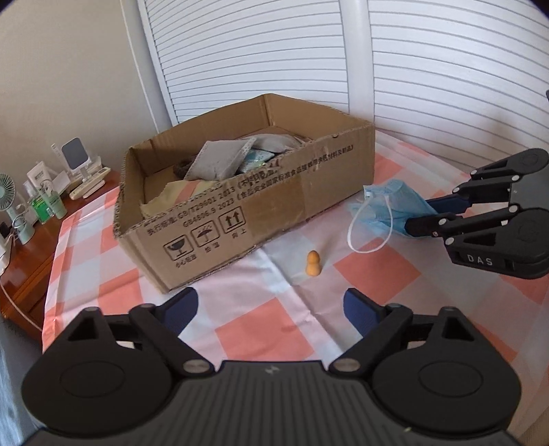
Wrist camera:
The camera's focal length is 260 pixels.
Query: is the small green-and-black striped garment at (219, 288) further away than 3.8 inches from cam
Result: Can't see any small green-and-black striped garment.
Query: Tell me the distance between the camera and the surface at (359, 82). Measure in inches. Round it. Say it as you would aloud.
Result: Fifteen inches.
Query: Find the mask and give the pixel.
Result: (394, 206)
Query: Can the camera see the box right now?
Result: Yes.
